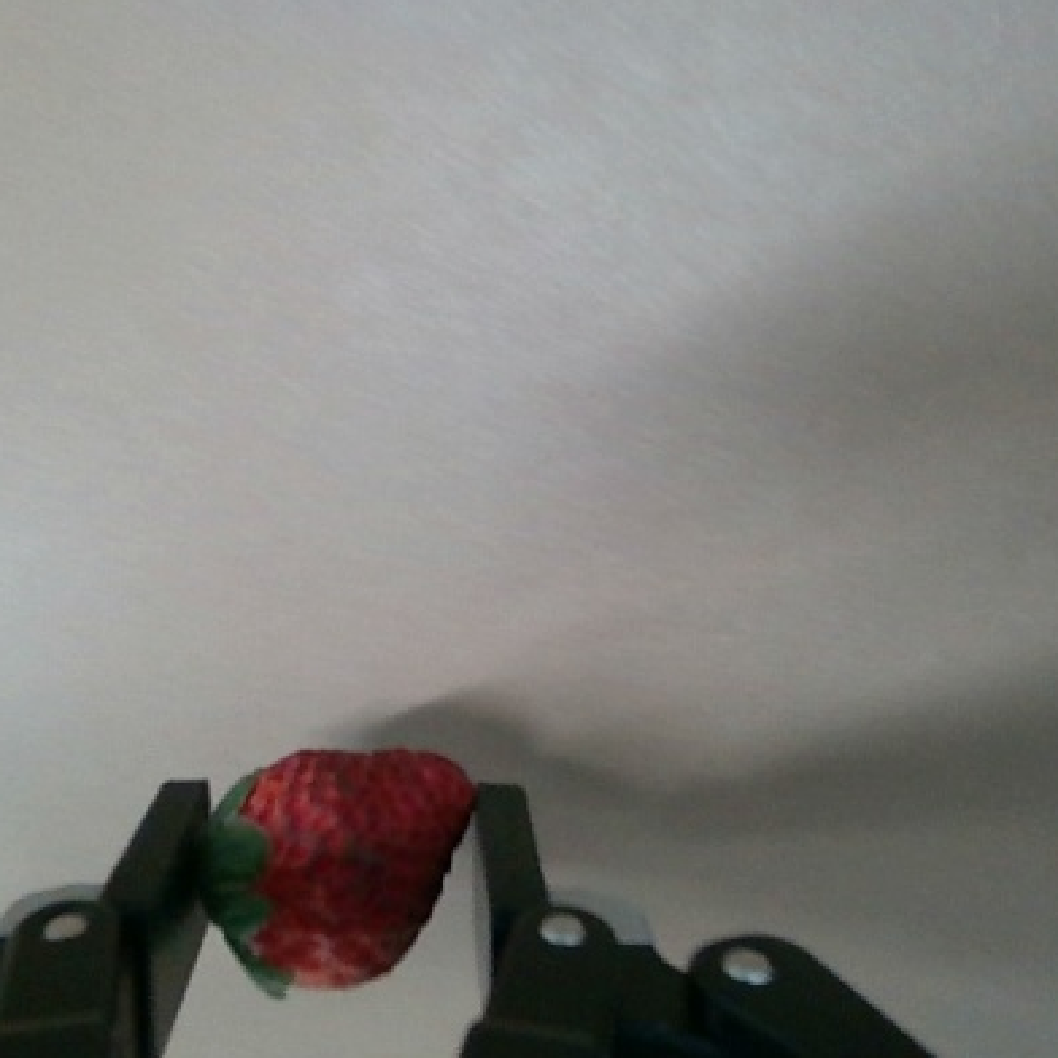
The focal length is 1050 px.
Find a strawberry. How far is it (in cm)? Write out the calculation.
Location: (327, 843)
Edges: (203, 875), (446, 868)
Apparent size = sqrt((446 - 203)^2 + (875 - 868)^2) = 243 px
Physical size: about 3.3 cm
Distance = focal length * physical size / apparent size = 1050 * 3.3 / 243 = 14.3 cm
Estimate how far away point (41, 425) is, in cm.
20.5
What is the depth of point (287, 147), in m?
0.17
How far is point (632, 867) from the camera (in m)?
0.17
